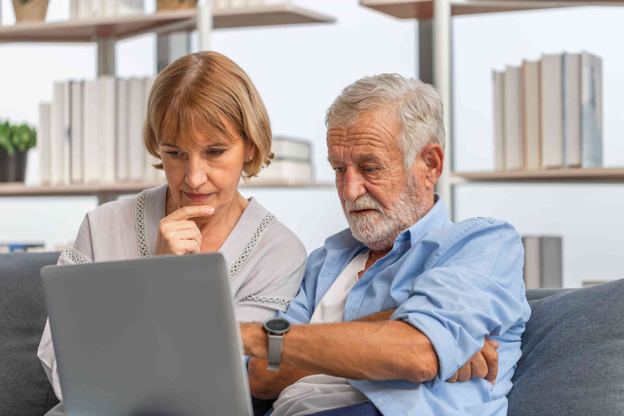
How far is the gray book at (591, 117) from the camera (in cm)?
200.2
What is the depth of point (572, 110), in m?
1.998
